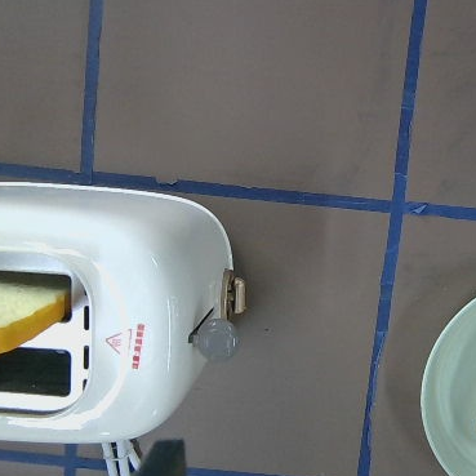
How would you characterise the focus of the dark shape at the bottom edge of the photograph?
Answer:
Blurred and indistinct
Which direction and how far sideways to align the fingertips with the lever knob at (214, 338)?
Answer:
7.1 cm left
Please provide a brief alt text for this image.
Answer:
White toaster and pale dish on blue-taped surface
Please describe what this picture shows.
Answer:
A white toaster with a slice of bread in one slot rests on a grey-brown surface marked with a grid of blue tape, with part of a pale green dish visible at the right.
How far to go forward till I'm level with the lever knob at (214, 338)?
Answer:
17.4 cm
